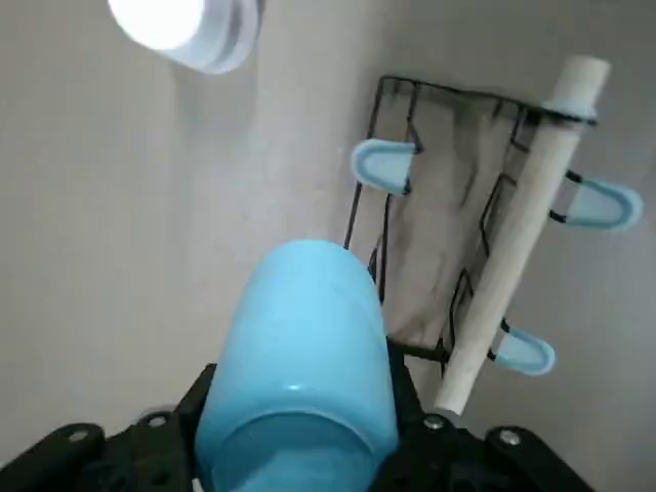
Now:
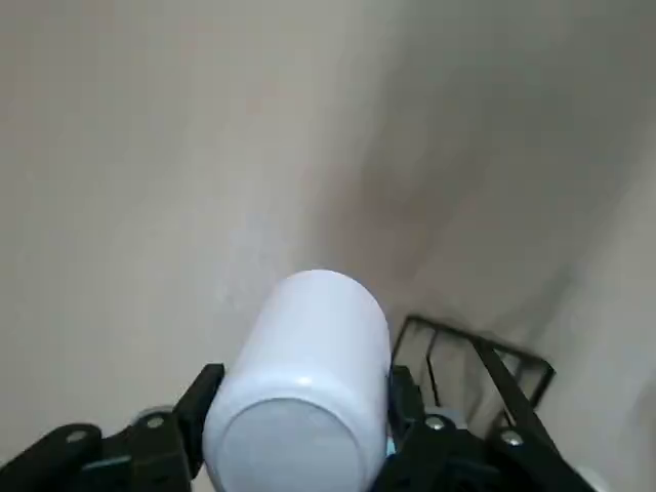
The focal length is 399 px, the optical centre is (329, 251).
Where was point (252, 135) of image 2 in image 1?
out of view
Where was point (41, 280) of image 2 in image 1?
out of view
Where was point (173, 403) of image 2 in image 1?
[144, 227]
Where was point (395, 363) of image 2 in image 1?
[374, 139]
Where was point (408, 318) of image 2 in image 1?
[383, 78]
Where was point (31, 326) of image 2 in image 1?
out of view
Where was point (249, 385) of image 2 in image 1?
moved
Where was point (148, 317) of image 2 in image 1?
[94, 130]
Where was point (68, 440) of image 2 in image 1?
on the gripper
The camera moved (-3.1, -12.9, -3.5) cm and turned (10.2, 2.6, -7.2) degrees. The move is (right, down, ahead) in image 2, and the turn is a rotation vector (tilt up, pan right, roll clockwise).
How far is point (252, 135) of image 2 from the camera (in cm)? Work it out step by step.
Match in image 1: out of view, so can't triangulate
Depth ~ 33.3 cm
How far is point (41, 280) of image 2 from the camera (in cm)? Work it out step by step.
Match in image 1: out of view, so can't triangulate
Depth ~ 37.3 cm
